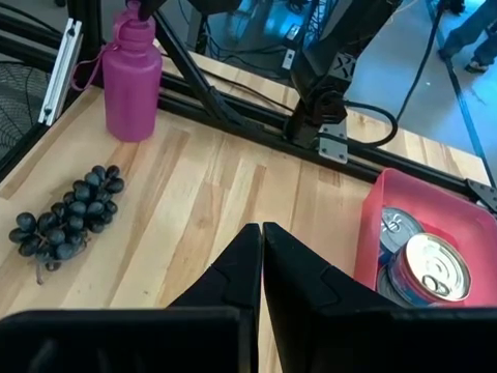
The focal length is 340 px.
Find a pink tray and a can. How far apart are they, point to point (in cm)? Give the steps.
Pink tray: at (455, 219), depth ≈ 53.5 cm
Can: at (429, 270), depth ≈ 39.5 cm
Gap in the image plane ≈ 13.1 cm
Depth gap = 53.5 − 39.5 = 14.0 cm
Straight-line distance = √(gap in the image plane² + depth gap²) = √(13.1² + 14.0²) = 19.2 cm
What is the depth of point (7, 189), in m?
0.408
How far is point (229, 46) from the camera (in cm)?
216.1
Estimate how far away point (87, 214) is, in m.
0.383
